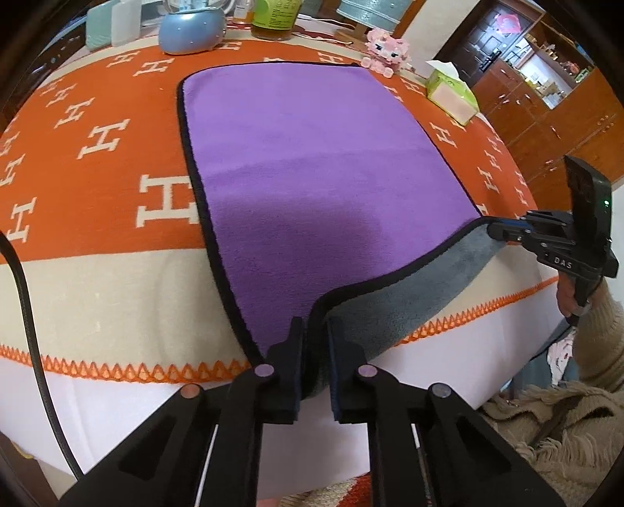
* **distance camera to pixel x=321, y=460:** 0.117 m
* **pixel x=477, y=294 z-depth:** 0.204 m
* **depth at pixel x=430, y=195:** 0.218 m
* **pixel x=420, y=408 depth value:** 0.060 m
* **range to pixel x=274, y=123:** 0.184 m
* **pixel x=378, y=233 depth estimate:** 0.178 m
